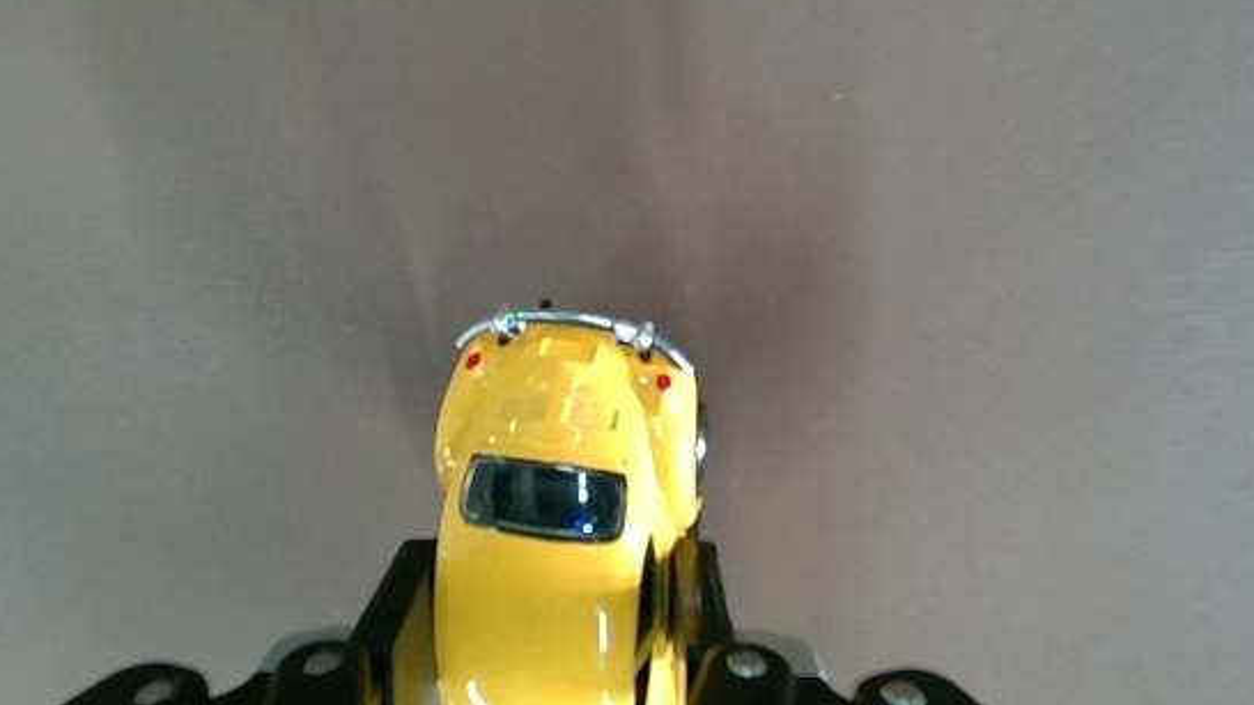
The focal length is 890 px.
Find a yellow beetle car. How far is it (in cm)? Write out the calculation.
Location: (573, 444)
Edges: (436, 551), (670, 570)
Apparent size = sqrt((670 - 436)**2 + (570 - 551)**2) = 235 px
Physical size ~ 3.8 cm
Depth = focal length * physical size / apparent size = 890 * 3.8 / 235 = 14.4 cm
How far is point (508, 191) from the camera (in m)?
0.168
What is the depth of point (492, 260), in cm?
17.4
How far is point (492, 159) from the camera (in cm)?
16.7
